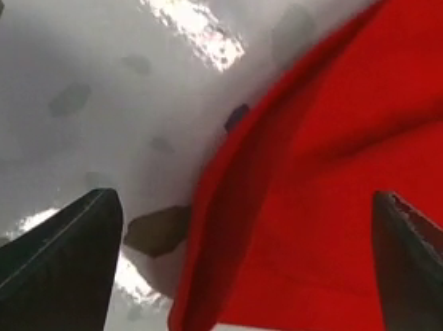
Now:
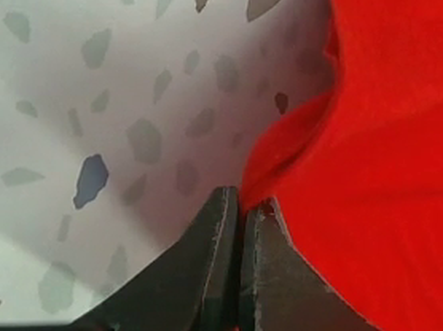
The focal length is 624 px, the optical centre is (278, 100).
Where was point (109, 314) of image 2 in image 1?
on the gripper
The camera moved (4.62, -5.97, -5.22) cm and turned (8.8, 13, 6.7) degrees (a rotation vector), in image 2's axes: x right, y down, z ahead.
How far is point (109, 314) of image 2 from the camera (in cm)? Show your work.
Match in image 1: it moves with the camera, so can't triangulate
Depth by eye ≈ 7.8 cm
